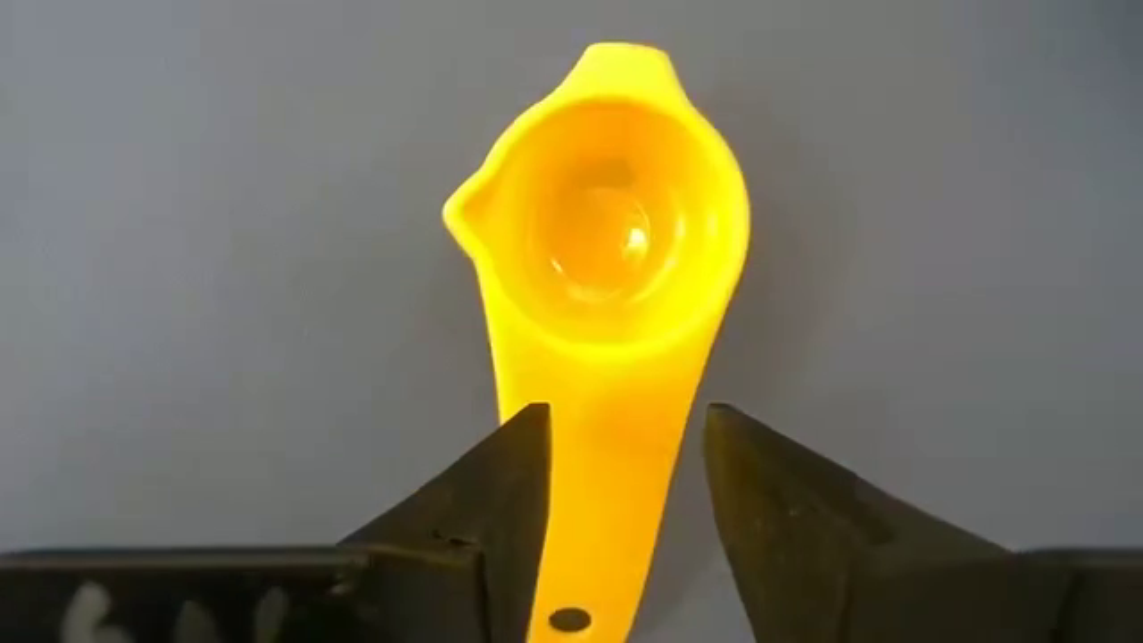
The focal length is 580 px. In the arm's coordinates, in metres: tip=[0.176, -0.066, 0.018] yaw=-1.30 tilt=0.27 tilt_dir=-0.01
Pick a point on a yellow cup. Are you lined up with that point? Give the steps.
Yellow cup: at (597, 217)
Going straight down, the gripper lands at: (613, 402)
Error right in the picture ≈ -0.003 m
Error up in the picture ≈ 0.043 m
Picture right, in the arm's axes = (cos(yaw), sin(yaw)) = (cos(-1.30), sin(-1.30)) = (0.267, -0.964)
Picture up, in the arm's axes = (-sin(yaw), cos(yaw)) = (0.964, 0.267)
Move = error right · picture right + error up · picture up = -0.003 · (0.267, -0.964) + 0.043 · (0.964, 0.267) = (0.041, 0.014) m
New position = tip + move = (0.176, -0.066) + (0.041, 0.014) = (0.217, -0.052) m
Distance to move = √(0.041² + 0.014²) = 0.043 m
Lined up (within 0.02 m)? 0.043 ≥ 0.02, so no
